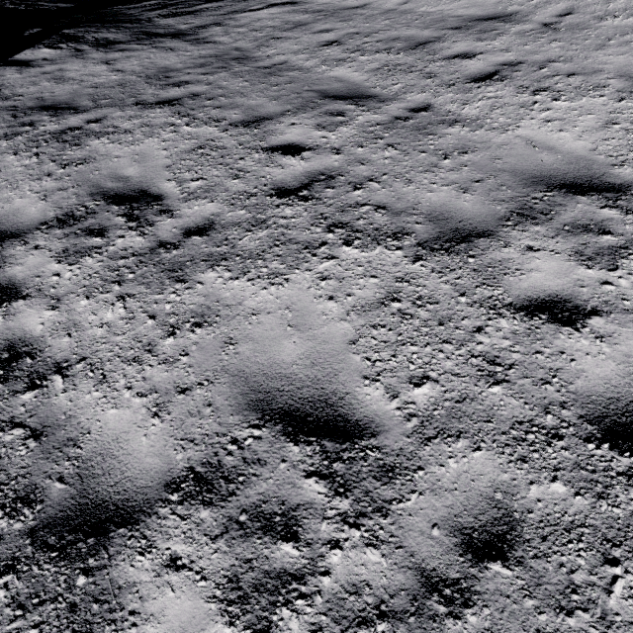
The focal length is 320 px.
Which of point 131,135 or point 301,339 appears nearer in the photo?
point 301,339

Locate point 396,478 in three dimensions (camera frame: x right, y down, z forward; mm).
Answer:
(579, 1176, 2301)

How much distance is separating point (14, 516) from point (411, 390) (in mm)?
3195

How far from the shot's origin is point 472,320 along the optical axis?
2906mm

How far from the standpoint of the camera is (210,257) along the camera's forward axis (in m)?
3.69

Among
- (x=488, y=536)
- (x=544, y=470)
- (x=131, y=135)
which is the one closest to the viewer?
(x=488, y=536)

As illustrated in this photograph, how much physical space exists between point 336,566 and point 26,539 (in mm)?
2243

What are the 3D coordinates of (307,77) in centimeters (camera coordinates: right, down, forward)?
(-20, -496, 657)

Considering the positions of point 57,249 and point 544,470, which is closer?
point 544,470

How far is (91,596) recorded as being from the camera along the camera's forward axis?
210cm

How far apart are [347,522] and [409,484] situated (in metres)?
0.51

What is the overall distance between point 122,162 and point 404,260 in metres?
4.73

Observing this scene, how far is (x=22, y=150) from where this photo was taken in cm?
550

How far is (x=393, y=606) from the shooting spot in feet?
6.31

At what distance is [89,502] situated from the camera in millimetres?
2414

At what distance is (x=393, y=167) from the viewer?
14.2ft

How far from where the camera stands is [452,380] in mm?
2637

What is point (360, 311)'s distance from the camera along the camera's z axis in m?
3.08

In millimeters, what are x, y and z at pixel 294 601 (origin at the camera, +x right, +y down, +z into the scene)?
(-140, 1798, 1994)

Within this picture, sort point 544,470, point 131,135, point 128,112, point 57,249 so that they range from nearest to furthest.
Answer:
point 544,470
point 57,249
point 131,135
point 128,112

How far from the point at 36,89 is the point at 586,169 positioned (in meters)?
10.9

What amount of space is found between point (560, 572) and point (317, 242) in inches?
129

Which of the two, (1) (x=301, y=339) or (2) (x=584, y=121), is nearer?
(1) (x=301, y=339)
